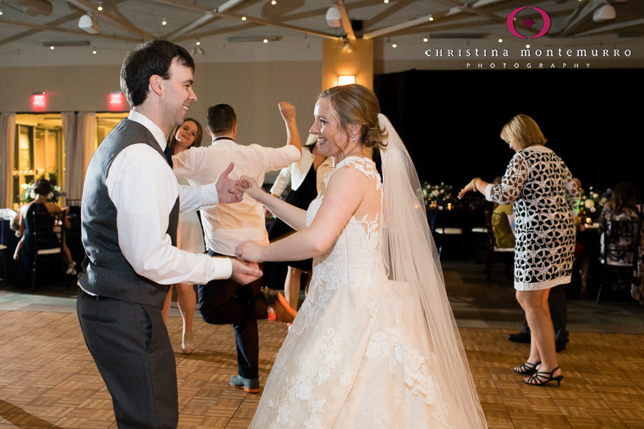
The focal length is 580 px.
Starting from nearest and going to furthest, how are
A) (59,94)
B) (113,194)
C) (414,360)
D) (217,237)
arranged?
(113,194) < (414,360) < (217,237) < (59,94)

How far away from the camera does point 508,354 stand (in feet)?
13.9

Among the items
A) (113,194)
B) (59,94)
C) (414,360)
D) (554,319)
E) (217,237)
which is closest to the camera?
(113,194)

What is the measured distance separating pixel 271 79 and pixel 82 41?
4053 millimetres

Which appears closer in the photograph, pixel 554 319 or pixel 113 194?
pixel 113 194

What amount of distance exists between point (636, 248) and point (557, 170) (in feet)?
9.84

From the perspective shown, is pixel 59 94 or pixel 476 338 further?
pixel 59 94

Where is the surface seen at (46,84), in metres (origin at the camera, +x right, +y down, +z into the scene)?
(-5.91, -2.78, 12.33)

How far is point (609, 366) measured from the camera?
13.2ft

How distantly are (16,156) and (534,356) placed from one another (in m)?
13.0

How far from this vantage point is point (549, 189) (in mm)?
3525

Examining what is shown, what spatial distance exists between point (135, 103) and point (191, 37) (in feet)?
35.8

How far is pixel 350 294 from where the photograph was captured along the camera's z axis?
2070 millimetres

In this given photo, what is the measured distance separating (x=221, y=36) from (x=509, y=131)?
30.8 feet

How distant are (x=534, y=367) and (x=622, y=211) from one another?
3.03m

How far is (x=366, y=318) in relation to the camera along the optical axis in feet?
6.63

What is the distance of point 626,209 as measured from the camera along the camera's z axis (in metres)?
5.99

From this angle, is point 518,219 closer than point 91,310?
No

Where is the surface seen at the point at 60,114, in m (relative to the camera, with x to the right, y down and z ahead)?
(-5.87, -2.24, 12.91)

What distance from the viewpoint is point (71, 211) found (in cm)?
889

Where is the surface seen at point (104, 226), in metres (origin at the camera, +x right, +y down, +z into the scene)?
(-0.62, 0.03, 1.64)

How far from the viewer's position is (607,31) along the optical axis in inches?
428

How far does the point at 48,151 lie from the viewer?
14992 mm
